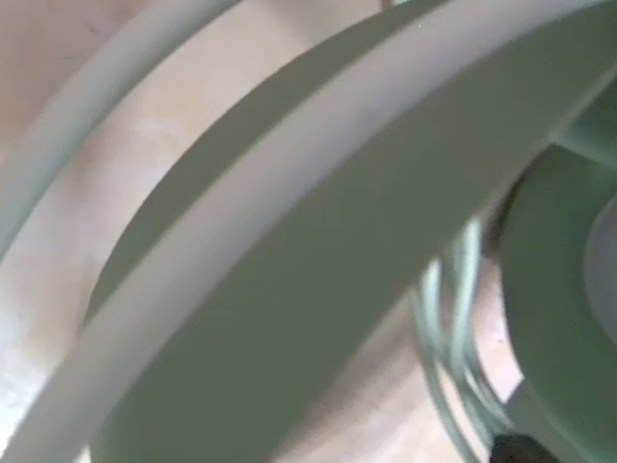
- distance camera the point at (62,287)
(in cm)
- 10.3 centimeters
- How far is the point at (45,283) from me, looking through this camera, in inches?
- 3.9 inches
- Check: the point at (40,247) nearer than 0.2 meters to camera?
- yes
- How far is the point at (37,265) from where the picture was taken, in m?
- 0.097 meters
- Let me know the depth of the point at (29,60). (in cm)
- 8.1 centimeters
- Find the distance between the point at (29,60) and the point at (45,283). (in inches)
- 1.5 inches
